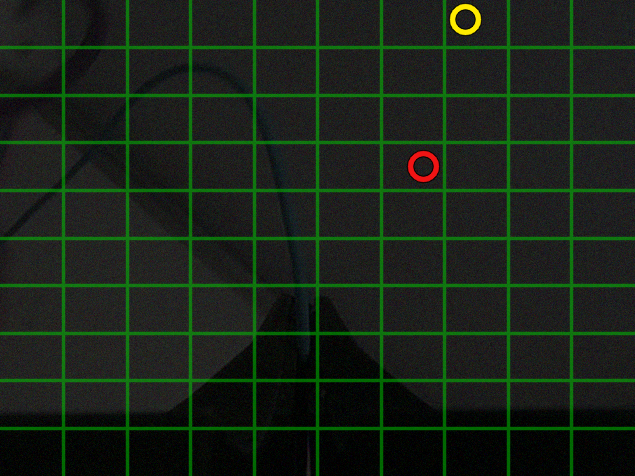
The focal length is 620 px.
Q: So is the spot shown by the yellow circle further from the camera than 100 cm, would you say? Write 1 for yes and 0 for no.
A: 0
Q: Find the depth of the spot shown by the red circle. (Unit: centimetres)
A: 67.6
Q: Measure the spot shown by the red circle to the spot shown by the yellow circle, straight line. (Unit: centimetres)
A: 16.3
